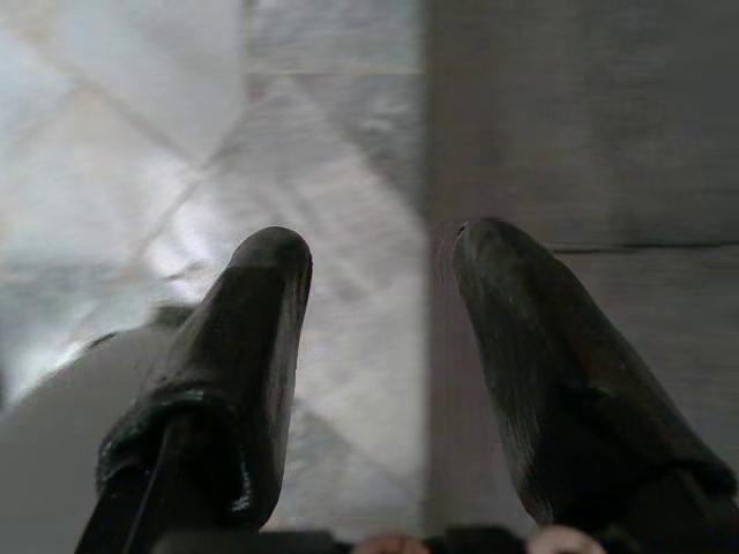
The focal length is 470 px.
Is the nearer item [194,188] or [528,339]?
[528,339]

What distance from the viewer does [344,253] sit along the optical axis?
64.8cm

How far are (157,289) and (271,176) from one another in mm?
211

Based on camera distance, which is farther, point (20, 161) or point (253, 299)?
point (20, 161)

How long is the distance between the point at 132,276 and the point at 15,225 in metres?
0.147

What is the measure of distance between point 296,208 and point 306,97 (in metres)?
0.146

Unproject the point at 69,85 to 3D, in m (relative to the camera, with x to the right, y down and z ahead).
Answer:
(-0.368, -0.228, 0.571)

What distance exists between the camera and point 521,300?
0.227 feet

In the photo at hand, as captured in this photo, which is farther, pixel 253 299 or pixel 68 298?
pixel 68 298

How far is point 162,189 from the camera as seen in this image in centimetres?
60.0

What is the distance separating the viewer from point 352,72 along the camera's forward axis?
2.044 ft

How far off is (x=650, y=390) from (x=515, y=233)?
1.30 inches

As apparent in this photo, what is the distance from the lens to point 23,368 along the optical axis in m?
0.590

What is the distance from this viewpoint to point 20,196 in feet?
1.882

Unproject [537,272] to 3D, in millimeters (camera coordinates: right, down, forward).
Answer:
(26, 0, 72)

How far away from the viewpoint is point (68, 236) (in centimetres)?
58.7

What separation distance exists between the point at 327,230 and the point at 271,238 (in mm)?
556

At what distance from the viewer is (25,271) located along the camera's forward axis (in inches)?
22.89

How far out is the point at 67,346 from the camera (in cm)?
59.8

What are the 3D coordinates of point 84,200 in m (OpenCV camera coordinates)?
(-0.359, -0.090, 0.586)

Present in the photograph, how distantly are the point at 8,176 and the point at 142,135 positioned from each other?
0.540 feet
